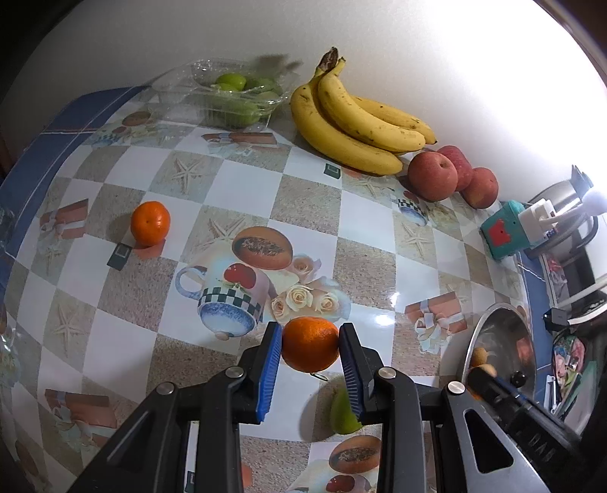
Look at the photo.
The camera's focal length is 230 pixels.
How far is the spot at pixel (264, 407) from me, looking through this camera? No need to be exact. 69 mm.
How far away does the spot at pixel (379, 150) sit from the point where this was shot? No need to be exact. 255 mm.
Which one is farther, camera-wise: the spot at pixel (335, 250) or the spot at pixel (325, 441)? The spot at pixel (335, 250).
How far do you reckon the spot at pixel (335, 250) is from the spot at pixel (379, 150)? No need to be exact. 149 mm.
